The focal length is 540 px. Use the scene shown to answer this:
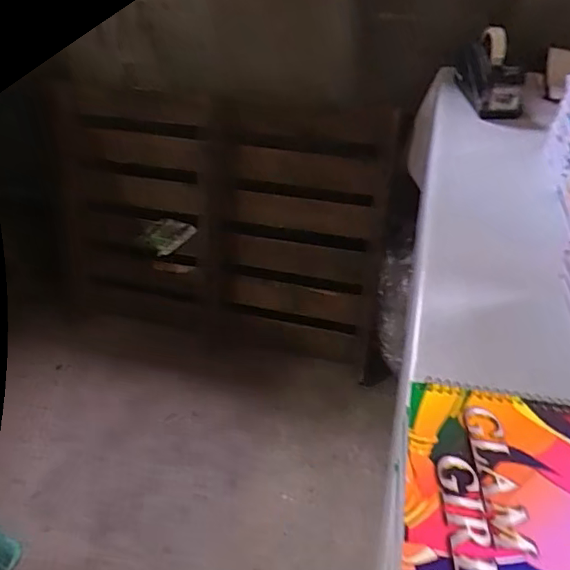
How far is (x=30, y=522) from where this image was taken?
48.23 inches

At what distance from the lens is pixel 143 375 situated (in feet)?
5.01

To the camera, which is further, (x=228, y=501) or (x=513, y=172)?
(x=228, y=501)

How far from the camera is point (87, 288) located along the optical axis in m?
1.62

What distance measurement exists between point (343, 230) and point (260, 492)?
0.68 meters

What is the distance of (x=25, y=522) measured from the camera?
122.9 centimetres

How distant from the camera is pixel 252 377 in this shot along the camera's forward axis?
153.2 centimetres

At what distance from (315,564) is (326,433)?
339 mm

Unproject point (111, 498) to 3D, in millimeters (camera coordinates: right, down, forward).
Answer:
(-405, 498, 1266)

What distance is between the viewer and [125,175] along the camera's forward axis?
4.877ft

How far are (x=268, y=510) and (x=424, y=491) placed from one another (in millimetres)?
1018

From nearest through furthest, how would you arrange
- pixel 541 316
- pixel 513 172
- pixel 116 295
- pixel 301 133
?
pixel 541 316
pixel 513 172
pixel 301 133
pixel 116 295

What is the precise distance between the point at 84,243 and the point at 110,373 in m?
0.39

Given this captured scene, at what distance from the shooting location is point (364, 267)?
1414 millimetres

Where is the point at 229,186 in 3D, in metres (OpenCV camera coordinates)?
(-0.147, -0.259, 1.433)

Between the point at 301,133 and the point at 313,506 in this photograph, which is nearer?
the point at 313,506

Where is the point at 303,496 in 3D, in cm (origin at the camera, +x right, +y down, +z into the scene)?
(4.4, 49.0, 125.7)

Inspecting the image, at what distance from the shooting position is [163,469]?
1326mm

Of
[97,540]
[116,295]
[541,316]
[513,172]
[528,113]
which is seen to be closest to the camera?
[541,316]

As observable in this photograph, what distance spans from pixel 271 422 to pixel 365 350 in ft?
1.04

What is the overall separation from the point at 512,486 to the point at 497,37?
0.87m

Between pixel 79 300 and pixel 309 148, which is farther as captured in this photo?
pixel 79 300

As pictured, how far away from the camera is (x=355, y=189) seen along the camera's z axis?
53.80 inches
